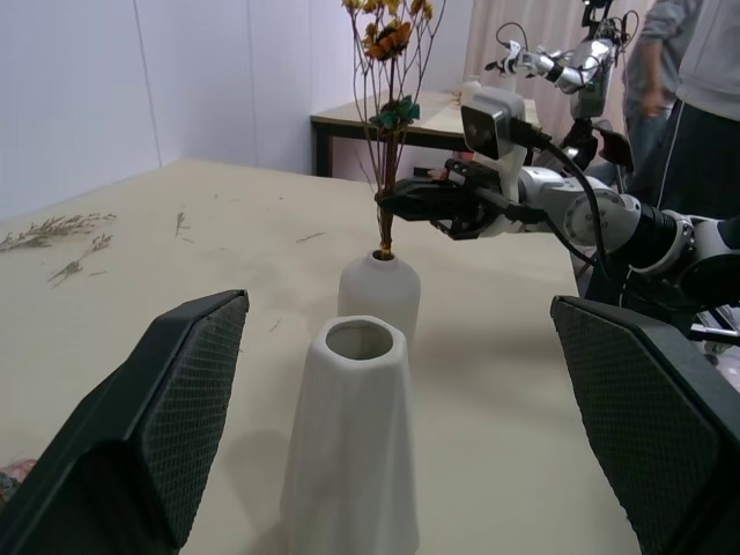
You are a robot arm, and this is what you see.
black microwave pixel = no black microwave visible
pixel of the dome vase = (x=380, y=295)
